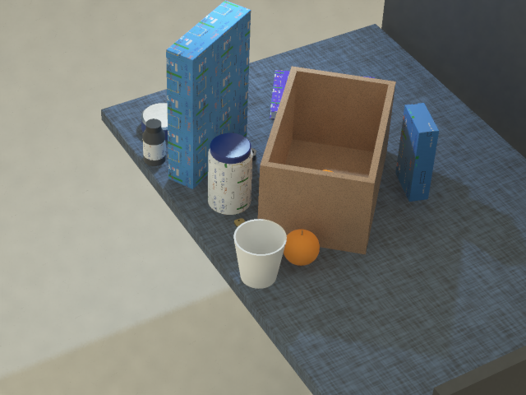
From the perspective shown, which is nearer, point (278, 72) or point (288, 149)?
point (288, 149)

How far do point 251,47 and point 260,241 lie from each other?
1.876 metres

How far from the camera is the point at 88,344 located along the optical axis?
3078 mm

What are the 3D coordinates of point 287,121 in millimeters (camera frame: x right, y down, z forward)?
(46, -143, 2391)

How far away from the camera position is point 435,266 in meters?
2.275

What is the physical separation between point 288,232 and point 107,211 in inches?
48.54

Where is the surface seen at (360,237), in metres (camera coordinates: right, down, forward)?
(0.173, 0.071, 2.267)

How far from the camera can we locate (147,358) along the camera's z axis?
3.052 metres

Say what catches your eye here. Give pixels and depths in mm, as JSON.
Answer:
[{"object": "bottle", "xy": [154, 143], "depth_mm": 2416}, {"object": "box", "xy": [417, 151], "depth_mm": 2320}]

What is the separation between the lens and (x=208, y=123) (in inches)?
92.76

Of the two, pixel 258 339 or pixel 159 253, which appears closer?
pixel 258 339

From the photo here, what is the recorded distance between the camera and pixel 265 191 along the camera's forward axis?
224.0cm

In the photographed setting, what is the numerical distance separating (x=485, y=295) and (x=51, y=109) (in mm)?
1888

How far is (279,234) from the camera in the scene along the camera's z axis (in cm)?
220.6

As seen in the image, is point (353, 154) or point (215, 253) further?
point (353, 154)

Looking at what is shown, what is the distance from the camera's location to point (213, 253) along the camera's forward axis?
2281mm

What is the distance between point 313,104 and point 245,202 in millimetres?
254

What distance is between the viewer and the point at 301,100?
2.458m
